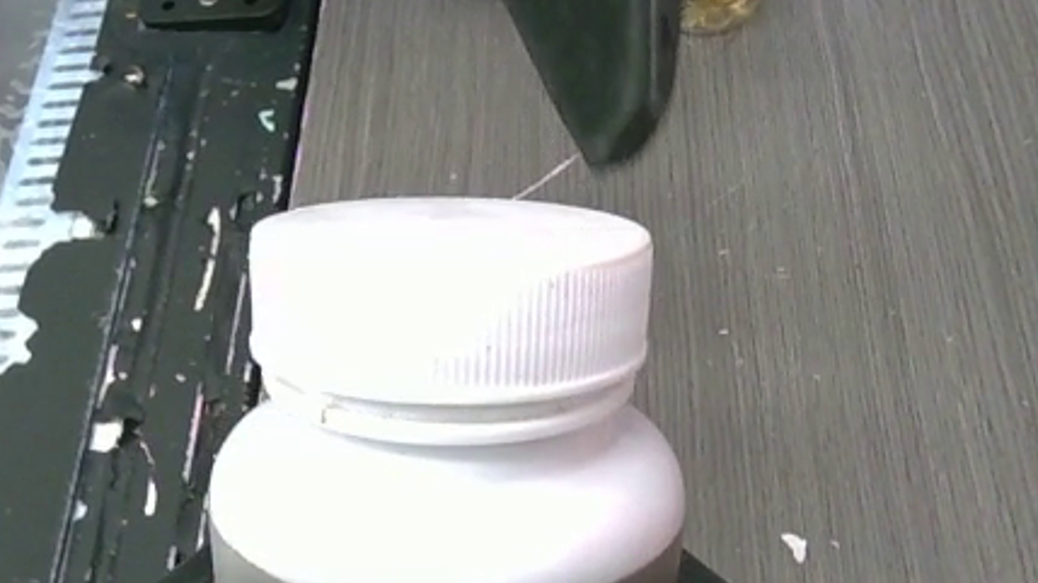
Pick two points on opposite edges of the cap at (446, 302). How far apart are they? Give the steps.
Actual size ≈ 3.9 cm
Edge pixels: (252, 302), (649, 302)
Size in pixels = 649 − 252 = 397 px
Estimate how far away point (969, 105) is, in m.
0.375
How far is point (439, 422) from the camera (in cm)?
8.6
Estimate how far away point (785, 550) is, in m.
0.311
